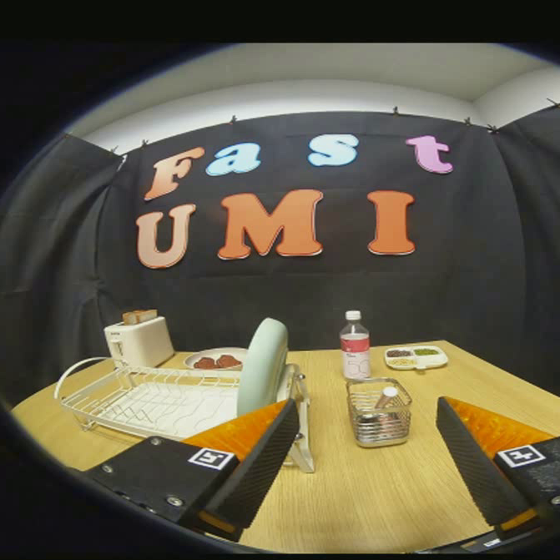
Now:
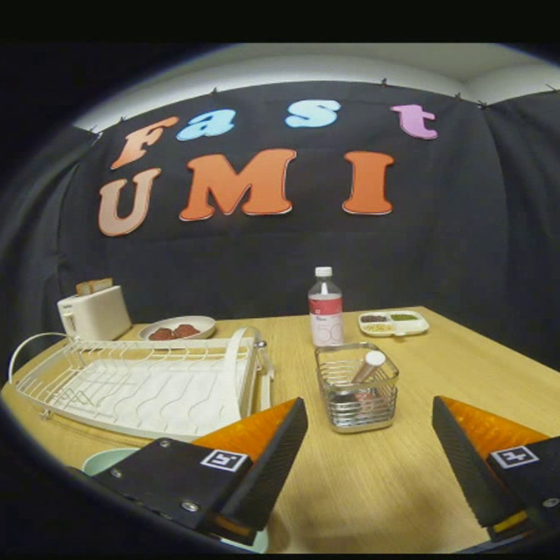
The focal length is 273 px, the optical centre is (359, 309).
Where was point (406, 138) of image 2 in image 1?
[423, 174]
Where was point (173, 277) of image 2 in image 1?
[213, 311]
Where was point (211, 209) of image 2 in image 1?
[248, 248]
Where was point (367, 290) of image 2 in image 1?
[393, 328]
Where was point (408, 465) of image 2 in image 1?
[419, 474]
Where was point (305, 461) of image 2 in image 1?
[332, 470]
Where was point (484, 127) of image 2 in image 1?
[496, 153]
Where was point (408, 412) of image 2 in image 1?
[421, 432]
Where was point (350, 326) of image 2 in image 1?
[376, 361]
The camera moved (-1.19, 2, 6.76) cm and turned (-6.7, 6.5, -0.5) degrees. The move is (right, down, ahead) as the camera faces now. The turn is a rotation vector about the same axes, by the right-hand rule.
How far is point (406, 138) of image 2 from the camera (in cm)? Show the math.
Match in image 1: (423, 174)
Lens distortion: too large to triangulate
Depth by eye ≈ 69.5 cm
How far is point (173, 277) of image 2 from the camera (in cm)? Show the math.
Match in image 1: (213, 311)
Lens distortion: too large to triangulate
Depth by eye ≈ 66.0 cm
